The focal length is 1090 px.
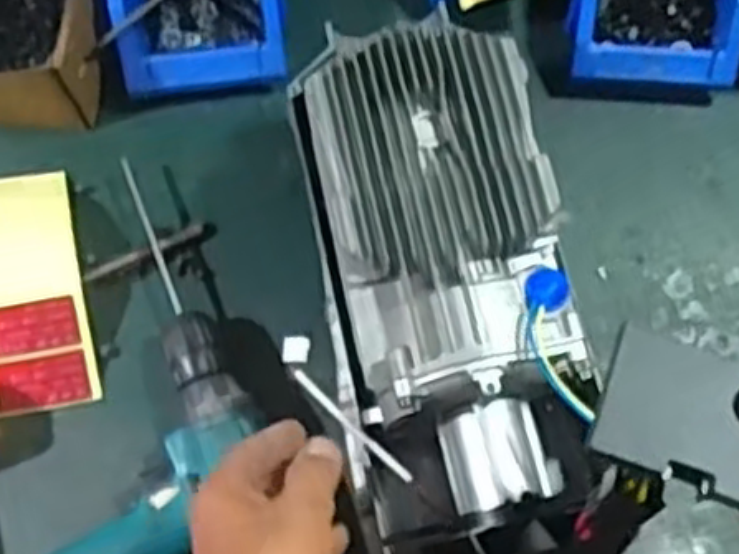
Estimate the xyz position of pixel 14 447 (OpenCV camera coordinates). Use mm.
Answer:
(-236, 113, 726)

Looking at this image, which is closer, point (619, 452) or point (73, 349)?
point (619, 452)

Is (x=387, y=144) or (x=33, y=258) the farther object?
(x=33, y=258)

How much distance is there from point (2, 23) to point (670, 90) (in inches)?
18.57

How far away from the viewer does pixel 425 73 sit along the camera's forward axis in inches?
23.79

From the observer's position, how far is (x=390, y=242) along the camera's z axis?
0.58 meters

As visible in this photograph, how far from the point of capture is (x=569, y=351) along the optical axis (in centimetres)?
55.7

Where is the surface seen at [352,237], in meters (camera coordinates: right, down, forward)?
(-0.009, -0.021, 0.584)

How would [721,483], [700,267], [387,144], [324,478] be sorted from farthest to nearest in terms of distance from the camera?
[700,267]
[387,144]
[324,478]
[721,483]

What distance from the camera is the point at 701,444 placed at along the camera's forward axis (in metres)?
0.43

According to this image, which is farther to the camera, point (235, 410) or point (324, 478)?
point (235, 410)

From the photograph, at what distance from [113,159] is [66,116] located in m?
0.05

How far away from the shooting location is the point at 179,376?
701 mm

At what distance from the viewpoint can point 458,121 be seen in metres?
0.60

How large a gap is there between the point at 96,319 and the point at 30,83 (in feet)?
0.54

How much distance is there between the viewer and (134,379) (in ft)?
2.44

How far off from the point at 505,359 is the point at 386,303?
0.243 ft

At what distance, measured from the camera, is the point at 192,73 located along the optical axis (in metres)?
0.77

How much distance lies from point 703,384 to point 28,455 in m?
0.47

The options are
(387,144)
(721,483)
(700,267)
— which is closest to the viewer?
(721,483)

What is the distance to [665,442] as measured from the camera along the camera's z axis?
0.43m

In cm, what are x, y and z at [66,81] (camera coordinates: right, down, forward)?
(-20.5, -13.2, 74.0)

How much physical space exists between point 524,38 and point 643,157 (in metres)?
0.13
